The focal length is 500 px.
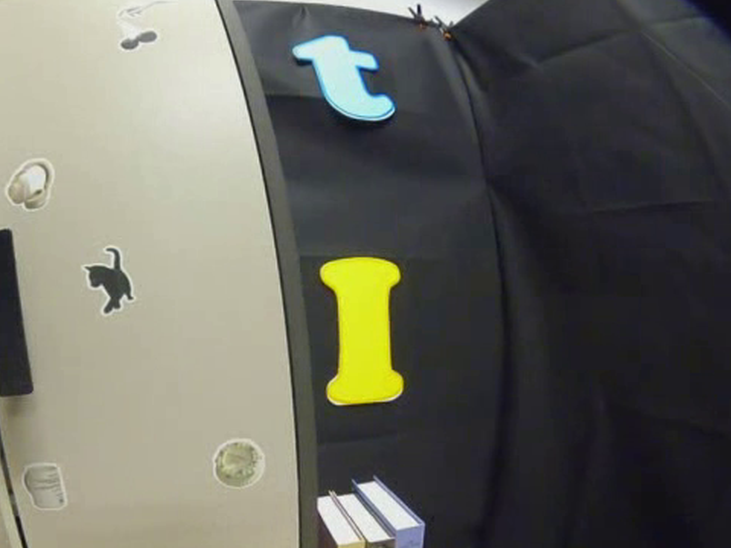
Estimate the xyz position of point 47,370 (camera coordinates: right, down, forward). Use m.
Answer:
(-0.226, 0.073, 0.287)

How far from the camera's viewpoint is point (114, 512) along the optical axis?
294mm

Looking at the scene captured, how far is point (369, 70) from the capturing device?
3.424 feet

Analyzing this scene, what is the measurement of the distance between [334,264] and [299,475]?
1.808ft

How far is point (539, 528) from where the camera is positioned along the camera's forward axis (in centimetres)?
85.6

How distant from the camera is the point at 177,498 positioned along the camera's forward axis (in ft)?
1.04

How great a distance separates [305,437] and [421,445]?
0.60 meters

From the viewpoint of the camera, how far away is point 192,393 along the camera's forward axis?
33.6 centimetres

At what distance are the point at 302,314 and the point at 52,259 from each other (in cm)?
20.0

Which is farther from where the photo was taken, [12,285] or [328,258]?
[328,258]

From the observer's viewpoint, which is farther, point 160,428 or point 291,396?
point 291,396

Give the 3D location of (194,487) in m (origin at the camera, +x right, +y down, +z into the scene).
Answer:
(-0.127, 0.189, 0.326)

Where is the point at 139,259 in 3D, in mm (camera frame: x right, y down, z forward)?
(-164, -16, 332)

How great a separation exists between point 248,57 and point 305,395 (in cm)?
34.8

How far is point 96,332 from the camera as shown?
309 millimetres

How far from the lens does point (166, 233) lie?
0.34 m

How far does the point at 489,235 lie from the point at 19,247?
937 mm

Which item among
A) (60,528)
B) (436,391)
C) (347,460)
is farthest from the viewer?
(436,391)

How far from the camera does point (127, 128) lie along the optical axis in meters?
0.34

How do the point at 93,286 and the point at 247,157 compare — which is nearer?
the point at 93,286

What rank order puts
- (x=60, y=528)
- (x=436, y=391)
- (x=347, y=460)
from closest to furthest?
(x=60, y=528) < (x=347, y=460) < (x=436, y=391)

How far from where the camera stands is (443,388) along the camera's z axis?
94.5cm

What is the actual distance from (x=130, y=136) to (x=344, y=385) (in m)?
0.63
